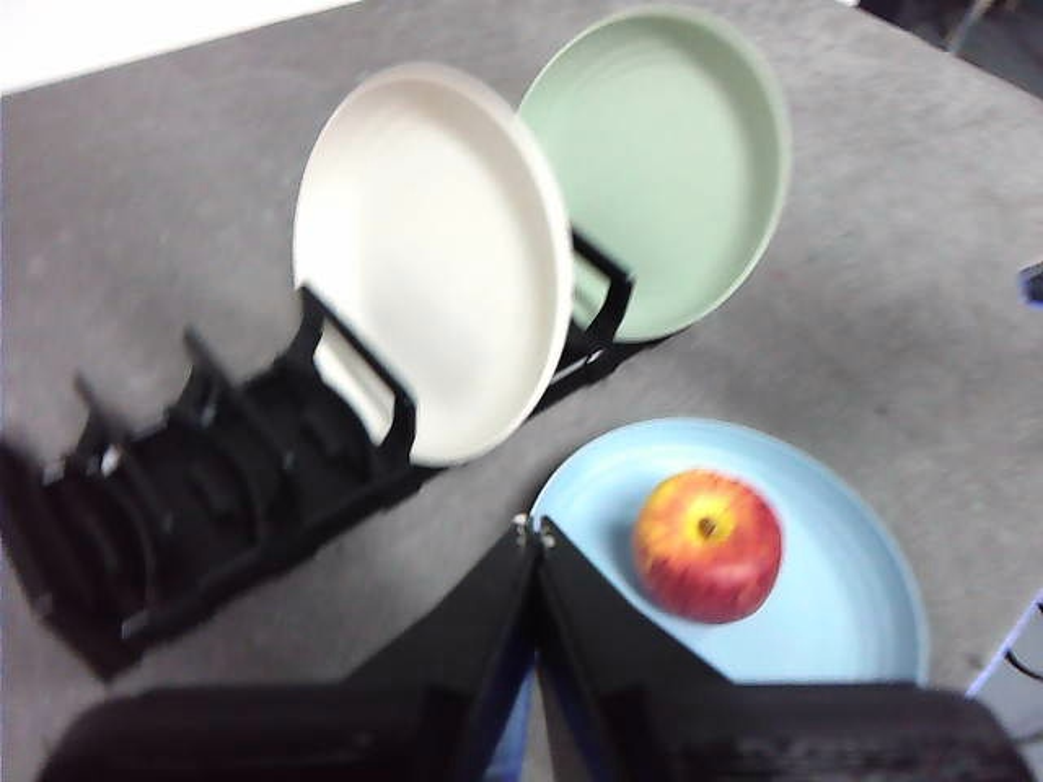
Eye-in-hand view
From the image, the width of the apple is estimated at 6.9cm.
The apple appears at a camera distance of 34.5cm.
